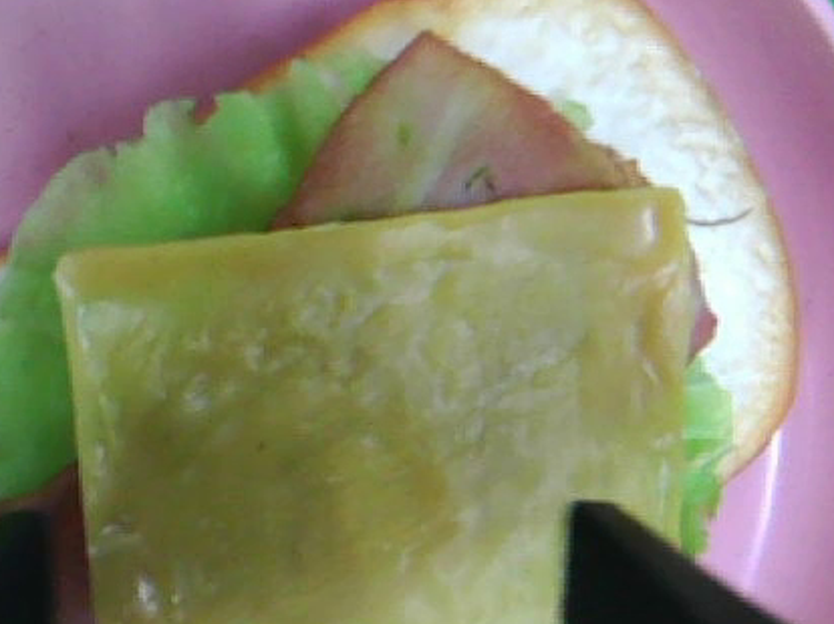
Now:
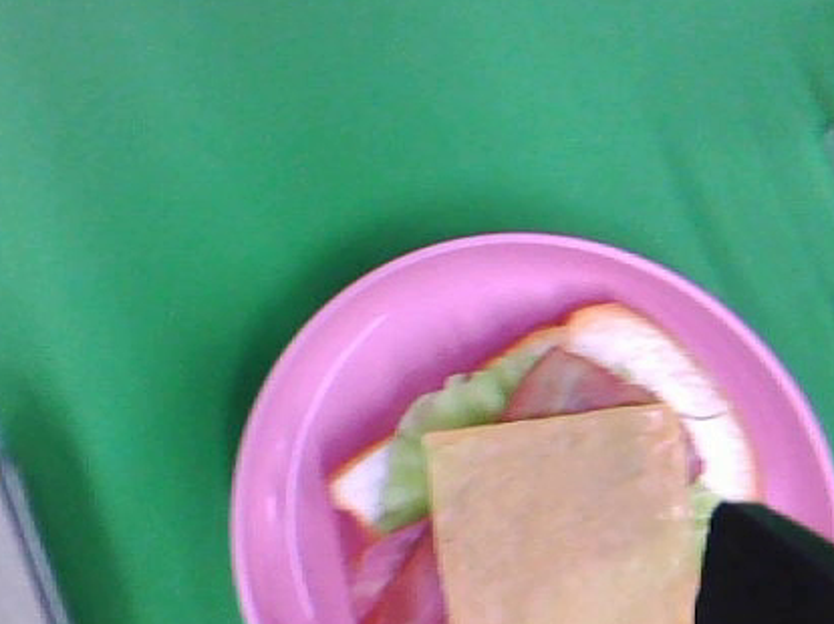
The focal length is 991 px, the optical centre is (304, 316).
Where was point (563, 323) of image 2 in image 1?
out of view
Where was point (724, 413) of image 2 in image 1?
[748, 213]
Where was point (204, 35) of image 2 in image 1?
out of view
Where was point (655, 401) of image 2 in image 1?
[633, 183]
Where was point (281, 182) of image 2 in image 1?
out of view
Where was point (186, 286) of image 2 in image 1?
out of view
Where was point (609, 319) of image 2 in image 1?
out of view
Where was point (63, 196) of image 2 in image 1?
out of view
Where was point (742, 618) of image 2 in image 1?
on the gripper
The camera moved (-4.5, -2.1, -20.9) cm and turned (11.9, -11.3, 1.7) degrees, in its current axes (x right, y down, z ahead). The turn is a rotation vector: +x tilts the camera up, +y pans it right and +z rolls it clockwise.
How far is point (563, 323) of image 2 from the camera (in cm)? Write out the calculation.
Match in image 1: out of view, so can't triangulate
Estimated depth ~ 35.7 cm
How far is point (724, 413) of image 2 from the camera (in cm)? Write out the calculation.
Match in image 1: (748, 213)
Lens distortion: small
With the camera's turn undone = (748, 213) rotated by (-11.9, 11.3, -1.7) degrees = (1008, 402)
Disparity in x = 1008 - 724 = 284 px
Pixels from centre = 1008 - 304 = 704 px
Depth = (focal length * move right - pixels from centre * move ahead) / disparity = (991 * (-4.5) - 704 * (-20.9)) / 284 = (-4459.5 - (-14713.6)) / 284 = 10254.1 / 284 = 36.1 cm
